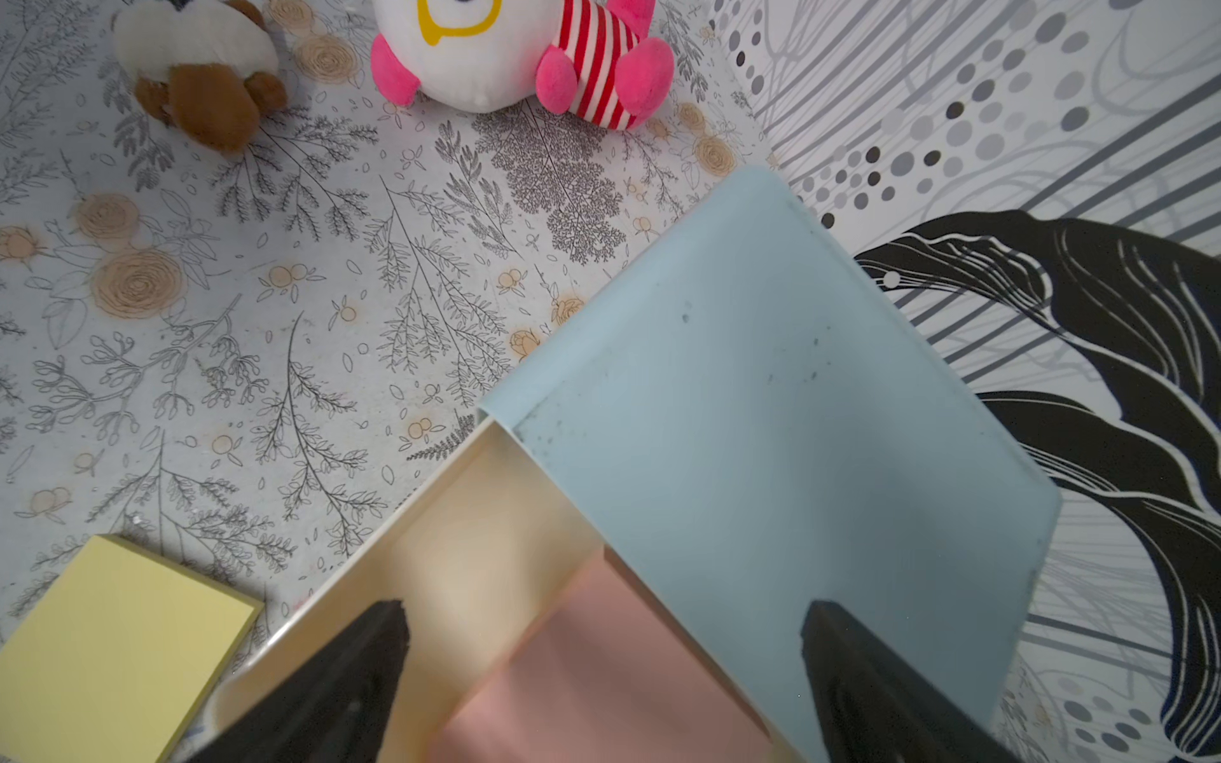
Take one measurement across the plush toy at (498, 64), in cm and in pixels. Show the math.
Actual size ≈ 19.4 cm
Edges: (371, 64), (674, 64)
Size in the image = 674 - 371 = 303 px
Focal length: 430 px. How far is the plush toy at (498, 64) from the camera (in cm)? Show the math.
Distance from the camera = focal length × actual size / size in the image = 430 × 19.4 / 303 = 27.5 cm
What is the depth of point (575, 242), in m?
0.32
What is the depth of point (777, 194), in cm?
15.3
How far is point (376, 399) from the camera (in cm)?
25.3
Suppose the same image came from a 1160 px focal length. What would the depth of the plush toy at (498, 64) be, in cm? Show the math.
Distance from the camera = focal length × actual size / size in the image = 1160 × 19.4 / 303 = 74.3 cm
